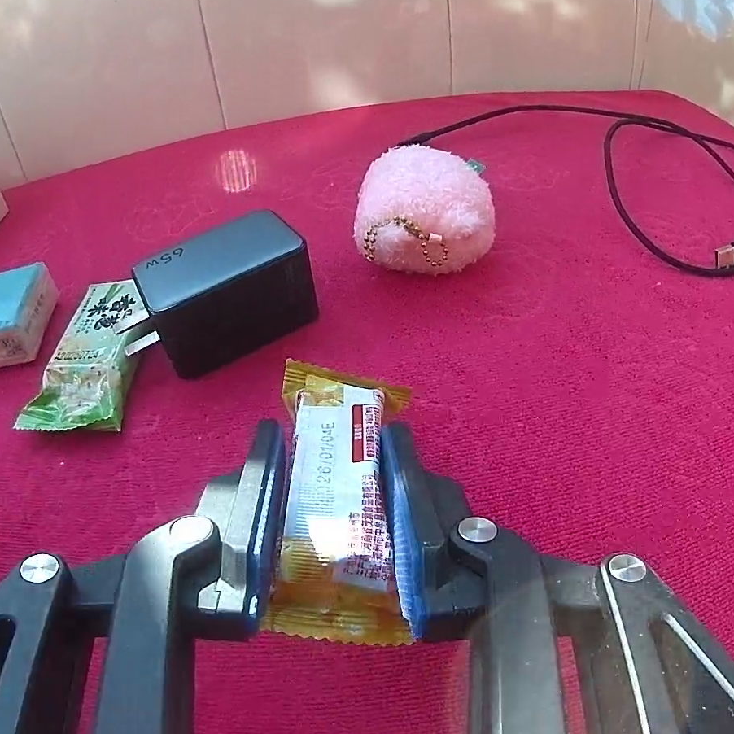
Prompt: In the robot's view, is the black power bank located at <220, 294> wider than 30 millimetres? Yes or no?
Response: yes

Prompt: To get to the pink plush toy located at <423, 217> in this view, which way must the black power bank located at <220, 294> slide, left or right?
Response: right

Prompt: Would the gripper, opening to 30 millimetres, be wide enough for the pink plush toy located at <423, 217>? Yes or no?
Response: no

